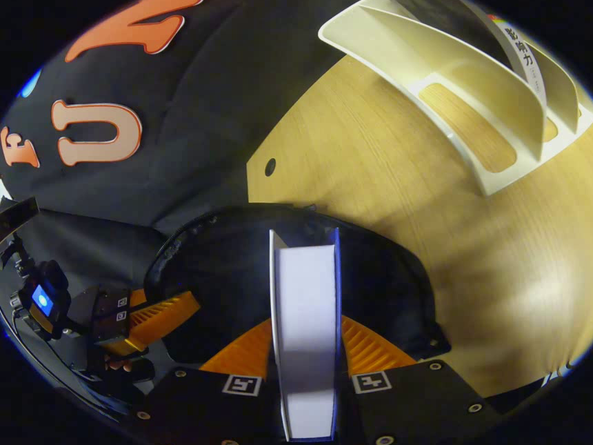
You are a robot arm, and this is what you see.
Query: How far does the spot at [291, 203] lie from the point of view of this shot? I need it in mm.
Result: 497 mm or so.
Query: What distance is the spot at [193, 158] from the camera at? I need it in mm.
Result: It's roughly 636 mm from the lens.
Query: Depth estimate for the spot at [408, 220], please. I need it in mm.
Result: Close to 270 mm.
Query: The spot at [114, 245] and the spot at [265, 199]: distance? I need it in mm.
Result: About 653 mm, straight-line.
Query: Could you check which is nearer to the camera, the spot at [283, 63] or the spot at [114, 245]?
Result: The spot at [283, 63] is nearer.
